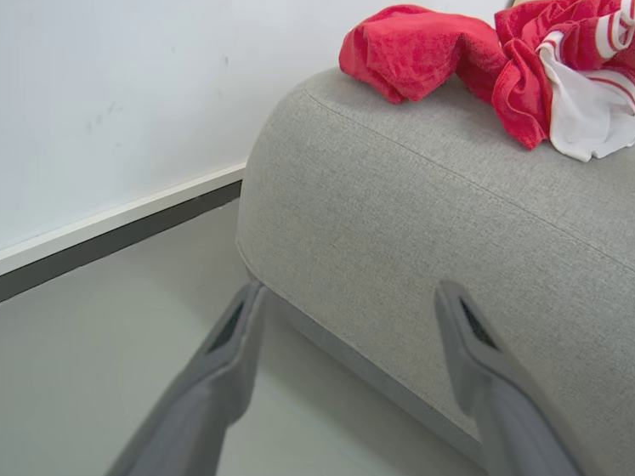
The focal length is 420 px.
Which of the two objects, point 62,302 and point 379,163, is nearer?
point 379,163

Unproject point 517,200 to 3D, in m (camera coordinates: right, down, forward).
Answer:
(0.162, -0.031, 0.329)

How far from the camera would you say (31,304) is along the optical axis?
1.752 ft

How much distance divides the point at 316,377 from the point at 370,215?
26.9 cm

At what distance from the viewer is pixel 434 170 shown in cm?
35.4

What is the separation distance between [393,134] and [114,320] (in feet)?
1.39

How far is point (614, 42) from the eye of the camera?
0.34m

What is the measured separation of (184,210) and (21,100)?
0.30m

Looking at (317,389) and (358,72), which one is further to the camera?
(317,389)

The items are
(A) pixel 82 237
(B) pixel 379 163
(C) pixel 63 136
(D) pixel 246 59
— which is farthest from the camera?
(D) pixel 246 59

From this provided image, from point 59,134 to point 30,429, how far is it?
321 millimetres

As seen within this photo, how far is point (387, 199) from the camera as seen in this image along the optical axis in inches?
14.42

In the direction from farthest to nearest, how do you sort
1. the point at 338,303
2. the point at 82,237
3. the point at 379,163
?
the point at 82,237 > the point at 338,303 > the point at 379,163

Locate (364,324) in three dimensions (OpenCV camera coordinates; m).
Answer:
(0.048, 0.089, 0.422)

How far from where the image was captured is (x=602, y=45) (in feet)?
1.14

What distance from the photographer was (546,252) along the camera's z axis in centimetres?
31.2

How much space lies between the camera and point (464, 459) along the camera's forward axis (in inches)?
19.09

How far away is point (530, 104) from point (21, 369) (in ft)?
1.93

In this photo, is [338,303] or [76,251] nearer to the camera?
[338,303]

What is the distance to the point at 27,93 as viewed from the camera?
44.2cm

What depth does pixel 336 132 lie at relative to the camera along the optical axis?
0.39 m

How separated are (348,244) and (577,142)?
224 mm

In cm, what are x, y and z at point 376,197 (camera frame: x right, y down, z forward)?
(5.2, -3.6, 37.1)
